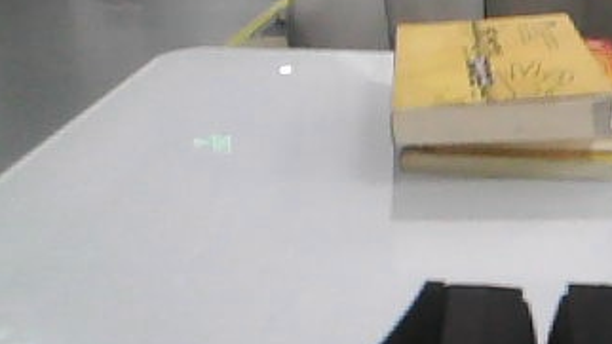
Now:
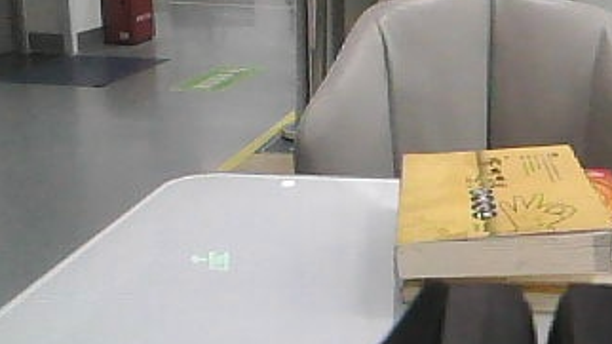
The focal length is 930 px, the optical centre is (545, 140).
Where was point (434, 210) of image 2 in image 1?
[430, 77]
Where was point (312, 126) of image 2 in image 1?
[303, 0]
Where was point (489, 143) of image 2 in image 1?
[486, 14]
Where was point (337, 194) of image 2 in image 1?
[332, 68]
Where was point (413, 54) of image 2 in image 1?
out of view
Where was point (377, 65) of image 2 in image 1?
out of view
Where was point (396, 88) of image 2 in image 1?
out of view
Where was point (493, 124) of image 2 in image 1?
out of view
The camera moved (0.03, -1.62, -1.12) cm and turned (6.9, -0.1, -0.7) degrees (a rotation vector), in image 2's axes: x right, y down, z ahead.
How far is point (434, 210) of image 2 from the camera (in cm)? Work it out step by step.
Match in image 1: (430, 77)
Lens distortion: small
Corrected for the turn = (430, 77) rotated by (-6.9, 0.1, 0.7) degrees = (432, 188)
Disparity in y = 188 - 210 = -22 px
Pixels from centre = 188 - 140 = 48 px
Depth = (focal length × move down - pixels from centre × move ahead) / disparity = (930 × (-1.62) - 48 × (-1.12)) / (-22) = (-1506.6 - (-53.76)) / (-22) = -1452.84 / (-22) = 66.0 cm
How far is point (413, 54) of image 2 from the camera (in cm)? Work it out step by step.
Match in image 1: out of view, so can't triangulate
Depth ≈ 119.3 cm
